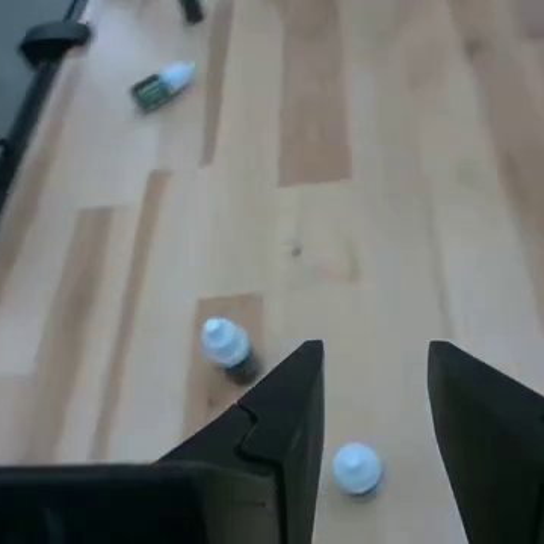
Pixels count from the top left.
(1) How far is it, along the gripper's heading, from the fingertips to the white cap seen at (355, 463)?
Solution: The white cap seen at (355, 463): 4.3 centimetres.
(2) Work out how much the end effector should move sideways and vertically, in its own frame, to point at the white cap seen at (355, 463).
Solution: The gripper should go 0.1 centimetres left and 6.7 centimetres down.
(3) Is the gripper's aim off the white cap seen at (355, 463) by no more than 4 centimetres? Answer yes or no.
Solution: No
